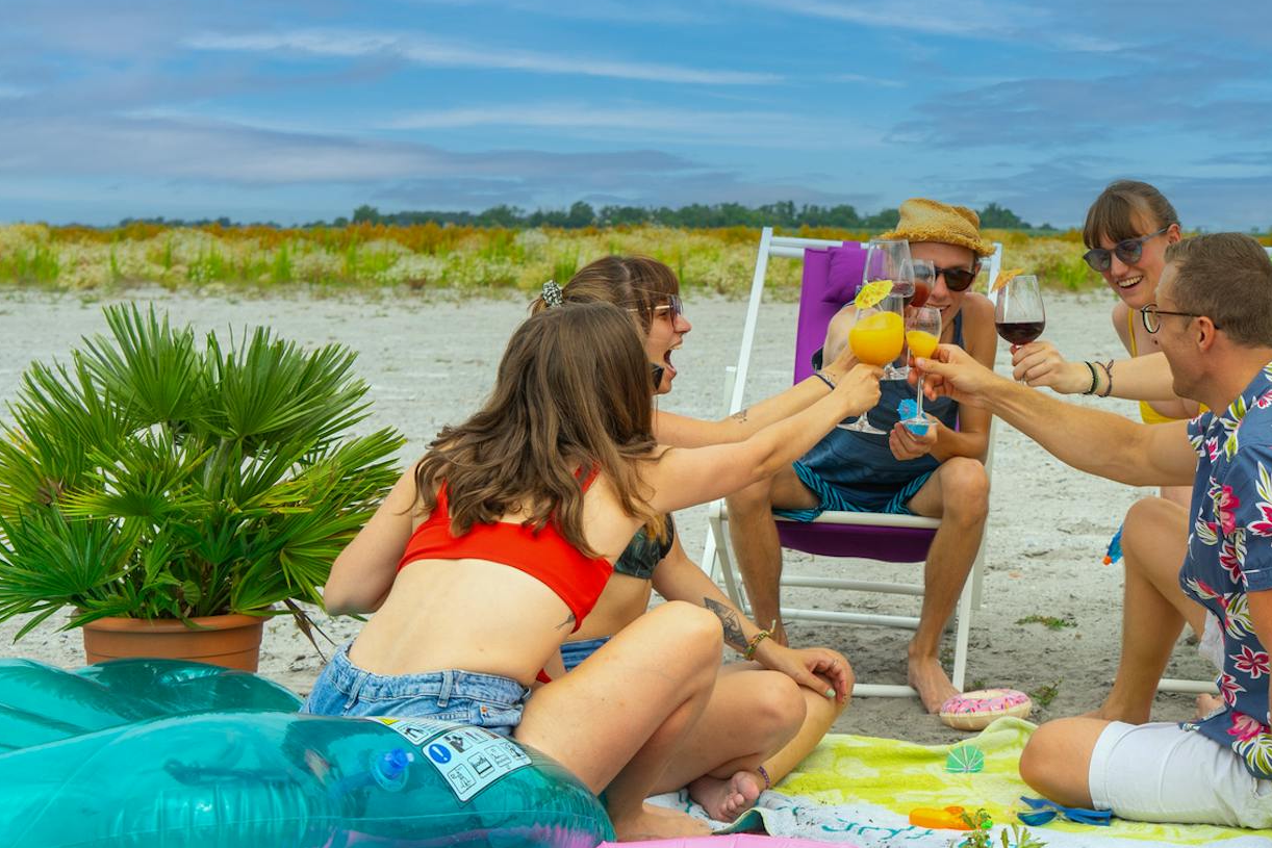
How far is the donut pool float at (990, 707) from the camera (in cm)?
439.8
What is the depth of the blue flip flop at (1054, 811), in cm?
354.5
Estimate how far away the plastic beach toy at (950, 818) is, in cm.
352.3
